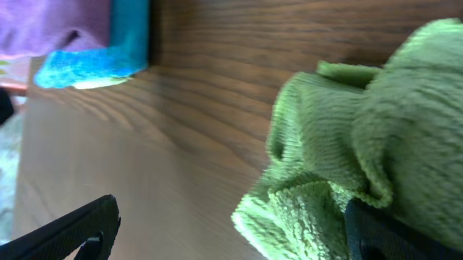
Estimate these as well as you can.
<question>fingertips—the cloth at column 365, row 139 distance (centimeters)? Reply in plain English.</question>
<answer>6.0 centimeters from the fingertips.</answer>
